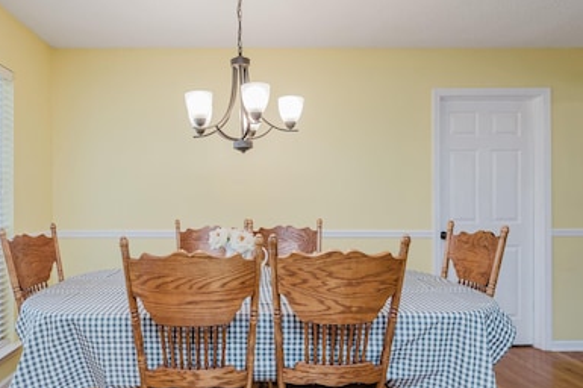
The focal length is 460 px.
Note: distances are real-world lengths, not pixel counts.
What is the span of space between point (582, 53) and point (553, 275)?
174 cm

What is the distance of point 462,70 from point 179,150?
2.30 metres

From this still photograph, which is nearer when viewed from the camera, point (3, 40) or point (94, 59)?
point (3, 40)

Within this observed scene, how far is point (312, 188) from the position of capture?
3.62m

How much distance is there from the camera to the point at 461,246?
241 cm

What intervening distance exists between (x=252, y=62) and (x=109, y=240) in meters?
1.77

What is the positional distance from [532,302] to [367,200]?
62.0 inches

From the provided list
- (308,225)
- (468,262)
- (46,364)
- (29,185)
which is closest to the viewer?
(46,364)

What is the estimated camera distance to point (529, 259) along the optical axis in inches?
152

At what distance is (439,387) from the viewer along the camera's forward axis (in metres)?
1.77

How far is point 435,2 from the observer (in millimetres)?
2914

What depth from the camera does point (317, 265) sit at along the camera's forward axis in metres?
1.46

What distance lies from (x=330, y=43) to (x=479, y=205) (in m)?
1.74

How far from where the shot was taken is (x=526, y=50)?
12.6 ft

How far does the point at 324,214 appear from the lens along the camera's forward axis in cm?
362

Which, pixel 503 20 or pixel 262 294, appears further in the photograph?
pixel 503 20

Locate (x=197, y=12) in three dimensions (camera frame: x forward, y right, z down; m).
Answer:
(2.90, -0.60, -1.13)

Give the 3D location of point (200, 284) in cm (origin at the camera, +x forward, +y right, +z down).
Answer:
(140, -29, 29)

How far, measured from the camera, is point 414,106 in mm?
3740

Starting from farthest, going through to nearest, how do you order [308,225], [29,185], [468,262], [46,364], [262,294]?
[308,225]
[29,185]
[468,262]
[262,294]
[46,364]

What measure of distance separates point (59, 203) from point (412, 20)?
2.87 m

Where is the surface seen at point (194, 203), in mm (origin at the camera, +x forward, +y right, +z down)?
(3520, -771, 82)

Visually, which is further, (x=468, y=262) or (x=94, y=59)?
(x=94, y=59)
